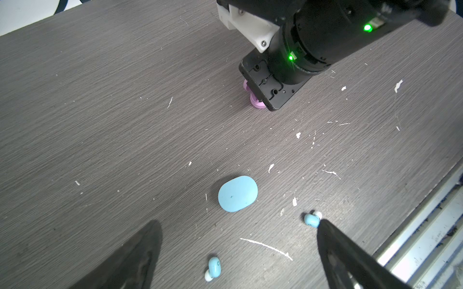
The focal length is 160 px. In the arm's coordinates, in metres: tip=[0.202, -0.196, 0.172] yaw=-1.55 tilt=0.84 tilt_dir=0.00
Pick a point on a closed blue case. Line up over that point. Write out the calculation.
Closed blue case: at (237, 193)
Going straight down, the gripper lands at: (234, 215)
Gap right in the image ~ 0.005 m
Gap up in the image ~ 0.027 m
Image right, in the arm's axes = (cos(yaw), sin(yaw)) = (cos(-1.55), sin(-1.55)) = (0.021, -1.000)
Image up, in the arm's axes = (-sin(yaw), cos(yaw)) = (1.000, 0.021)
Move = gap right * image right + gap up * image up = 0.005 * (0.021, -1.000) + 0.027 * (1.000, 0.021) = (0.027, -0.004) m
Target = tip + move = (0.202, -0.196) + (0.027, -0.004) = (0.229, -0.200) m
Distance to move = sqrt(0.027**2 + (-0.004)**2) = 0.027 m
Lined up before the move (within 0.02 m)? 0.027 >= 0.02, so no
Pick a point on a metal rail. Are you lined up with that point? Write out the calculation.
Metal rail: at (425, 237)
Going straight down, the gripper lands at: (234, 215)
Gap right in the image ~ 0.286 m
Gap up in the image ~ -0.032 m
Image right, in the arm's axes = (cos(yaw), sin(yaw)) = (cos(-1.55), sin(-1.55)) = (0.021, -1.000)
Image up, in the arm's axes = (-sin(yaw), cos(yaw)) = (1.000, 0.021)
Move = gap right * image right + gap up * image up = 0.286 * (0.021, -1.000) + (-0.032) * (1.000, 0.021) = (-0.026, -0.287) m
Target = tip + move = (0.202, -0.196) + (-0.026, -0.287) = (0.176, -0.483) m
Distance to move = sqrt((-0.026)**2 + (-0.287)**2) = 0.288 m
Lined up (within 0.02 m)? 0.288 >= 0.02, so no
